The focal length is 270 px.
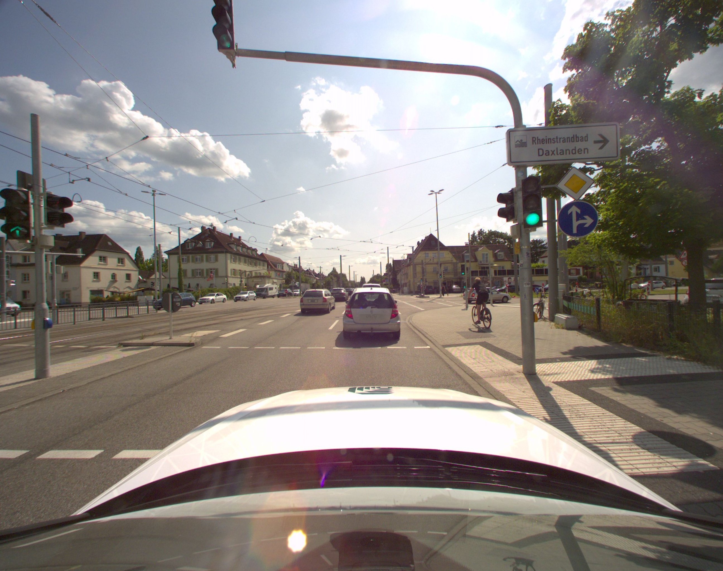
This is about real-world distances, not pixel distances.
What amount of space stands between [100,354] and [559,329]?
12231mm

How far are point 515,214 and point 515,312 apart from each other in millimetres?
10694

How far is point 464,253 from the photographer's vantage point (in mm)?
56880

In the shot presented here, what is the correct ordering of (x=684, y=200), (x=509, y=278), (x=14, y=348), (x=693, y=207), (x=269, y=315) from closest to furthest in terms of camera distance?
(x=684, y=200)
(x=693, y=207)
(x=14, y=348)
(x=269, y=315)
(x=509, y=278)

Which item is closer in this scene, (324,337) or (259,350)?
(259,350)

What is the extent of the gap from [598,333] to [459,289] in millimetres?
45076

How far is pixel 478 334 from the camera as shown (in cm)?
817

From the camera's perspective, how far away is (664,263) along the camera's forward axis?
2306 inches

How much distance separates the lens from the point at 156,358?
593 cm

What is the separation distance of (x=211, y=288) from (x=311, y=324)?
145 feet

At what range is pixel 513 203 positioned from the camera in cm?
481

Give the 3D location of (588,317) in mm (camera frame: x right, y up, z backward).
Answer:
(6249, -941, -7607)

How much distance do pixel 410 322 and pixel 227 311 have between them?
47.2 ft

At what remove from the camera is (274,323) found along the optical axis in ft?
38.4

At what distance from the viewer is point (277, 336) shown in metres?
8.87

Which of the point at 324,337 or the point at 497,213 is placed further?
the point at 324,337

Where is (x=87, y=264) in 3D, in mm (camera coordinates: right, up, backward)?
(-48431, 3349, -46907)

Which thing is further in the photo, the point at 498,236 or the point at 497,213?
the point at 498,236

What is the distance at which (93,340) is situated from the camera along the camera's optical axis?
8535mm

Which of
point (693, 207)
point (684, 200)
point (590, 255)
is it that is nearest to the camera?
point (684, 200)

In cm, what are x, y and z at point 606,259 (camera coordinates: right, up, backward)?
(1017, 101, -1146)

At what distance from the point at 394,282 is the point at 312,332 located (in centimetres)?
6921

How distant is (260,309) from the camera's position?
21.0 metres
